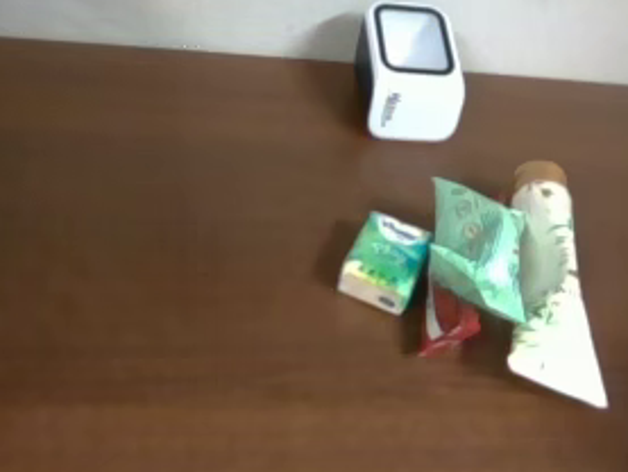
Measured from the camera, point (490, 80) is 33 inches away.
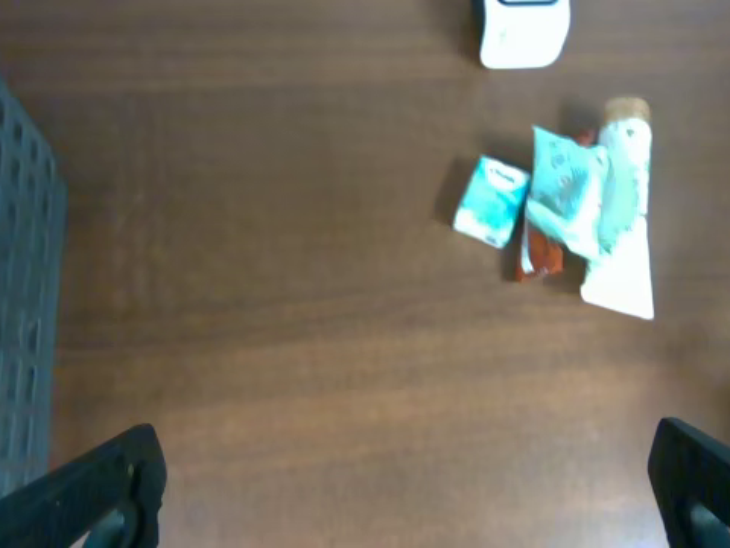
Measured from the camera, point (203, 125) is 20 inches away.
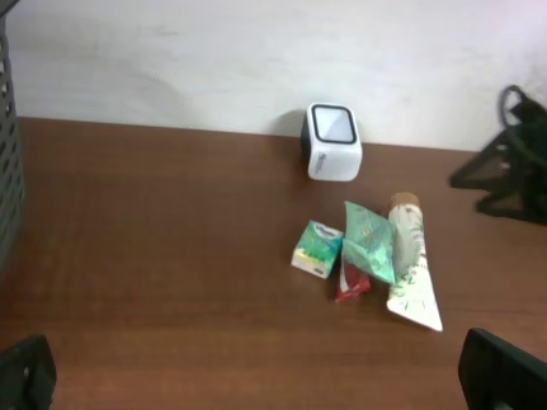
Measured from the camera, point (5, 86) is 17 inches away.
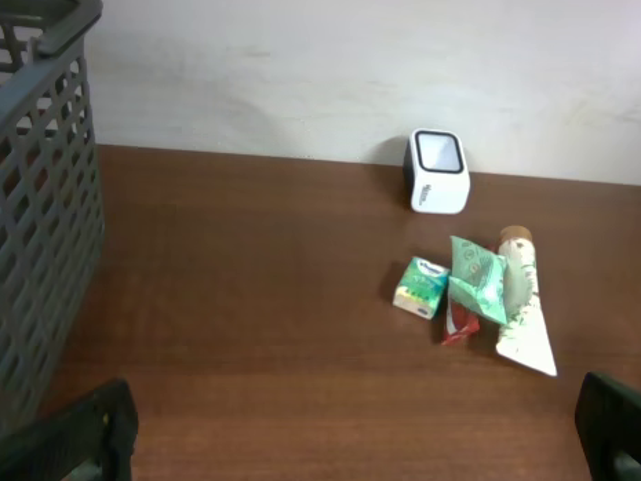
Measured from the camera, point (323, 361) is 19 inches away.
